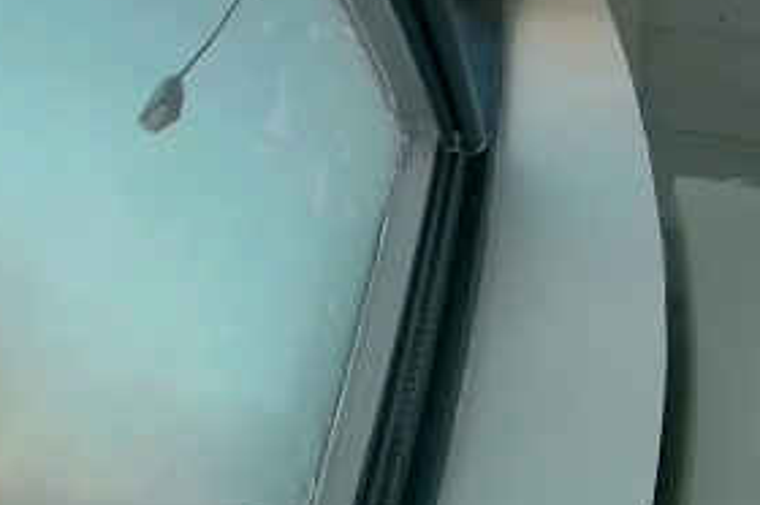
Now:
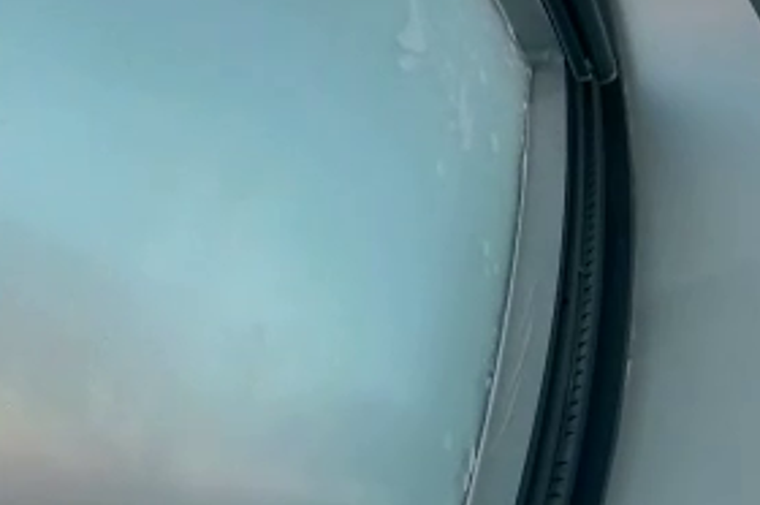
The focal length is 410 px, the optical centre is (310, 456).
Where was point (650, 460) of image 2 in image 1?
[472, 489]
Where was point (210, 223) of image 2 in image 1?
[69, 310]
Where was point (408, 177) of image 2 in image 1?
[253, 254]
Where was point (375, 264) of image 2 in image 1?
[214, 330]
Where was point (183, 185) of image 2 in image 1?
[48, 281]
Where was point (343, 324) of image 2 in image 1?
[181, 381]
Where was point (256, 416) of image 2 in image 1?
[102, 456]
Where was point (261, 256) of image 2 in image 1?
[110, 332]
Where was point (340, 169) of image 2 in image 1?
[187, 254]
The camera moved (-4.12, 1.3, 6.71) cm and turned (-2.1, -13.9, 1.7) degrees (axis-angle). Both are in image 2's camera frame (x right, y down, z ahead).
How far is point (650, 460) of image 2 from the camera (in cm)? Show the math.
Same point in image 1: (472, 489)
Lens distortion: too large to triangulate
Estimated depth ≈ 35.4 cm
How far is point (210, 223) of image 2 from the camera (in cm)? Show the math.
Same point in image 1: (69, 310)
Lens distortion: too large to triangulate
Estimated depth ≈ 15.8 cm
